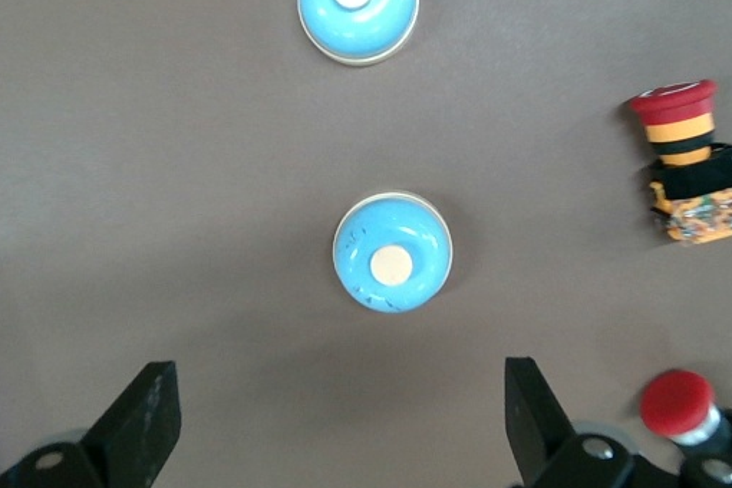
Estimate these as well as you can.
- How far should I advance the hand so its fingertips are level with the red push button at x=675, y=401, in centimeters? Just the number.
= 10.8
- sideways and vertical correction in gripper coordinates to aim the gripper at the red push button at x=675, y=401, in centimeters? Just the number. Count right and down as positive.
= [16.4, 7.3]
